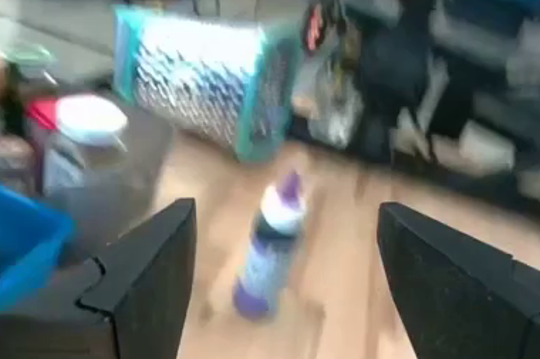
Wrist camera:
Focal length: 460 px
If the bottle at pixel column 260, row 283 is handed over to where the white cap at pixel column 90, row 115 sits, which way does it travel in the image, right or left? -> Left
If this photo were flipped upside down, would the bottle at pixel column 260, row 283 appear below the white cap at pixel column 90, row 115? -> No
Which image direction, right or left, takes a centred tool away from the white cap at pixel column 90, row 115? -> Right
